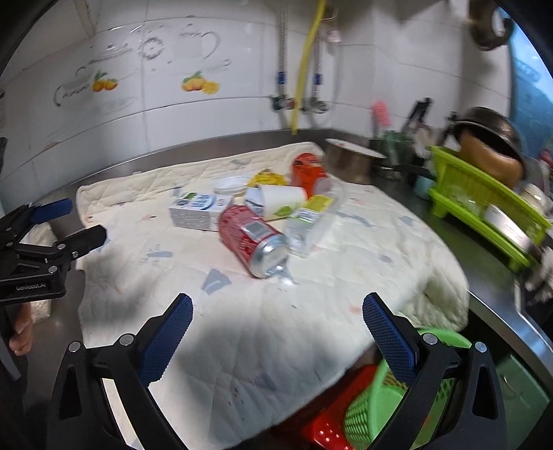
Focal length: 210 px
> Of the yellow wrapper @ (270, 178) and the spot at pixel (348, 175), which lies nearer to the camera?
The yellow wrapper @ (270, 178).
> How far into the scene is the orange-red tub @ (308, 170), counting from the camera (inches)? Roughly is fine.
About 17 inches.
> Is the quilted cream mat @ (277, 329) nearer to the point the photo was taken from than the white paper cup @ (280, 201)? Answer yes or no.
Yes.
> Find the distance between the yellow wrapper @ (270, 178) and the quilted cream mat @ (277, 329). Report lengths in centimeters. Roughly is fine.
About 31 centimeters.
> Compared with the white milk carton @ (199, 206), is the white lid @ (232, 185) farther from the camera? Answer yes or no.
Yes.
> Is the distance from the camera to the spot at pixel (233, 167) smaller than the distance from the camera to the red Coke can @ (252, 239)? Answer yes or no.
No.
